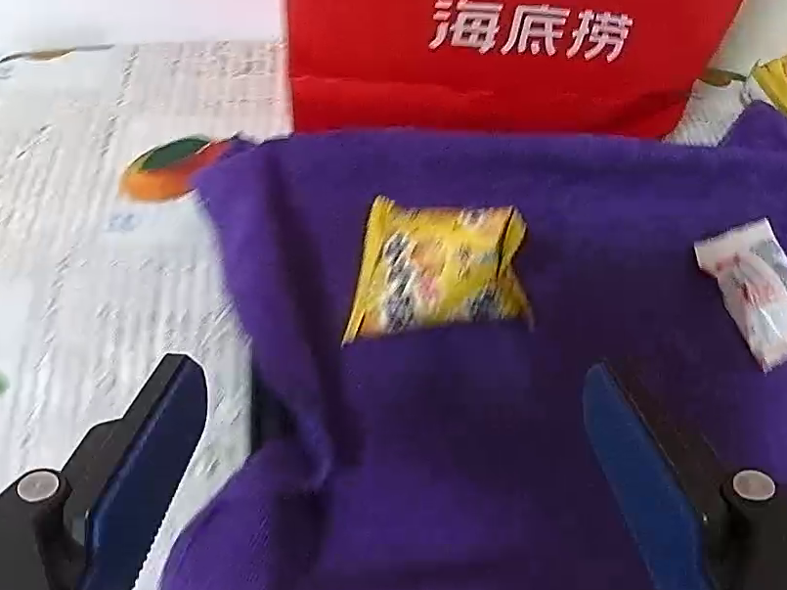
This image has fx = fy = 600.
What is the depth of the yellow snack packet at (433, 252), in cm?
24.6
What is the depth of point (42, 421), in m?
0.213
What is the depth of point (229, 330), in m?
0.253
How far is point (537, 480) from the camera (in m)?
0.219
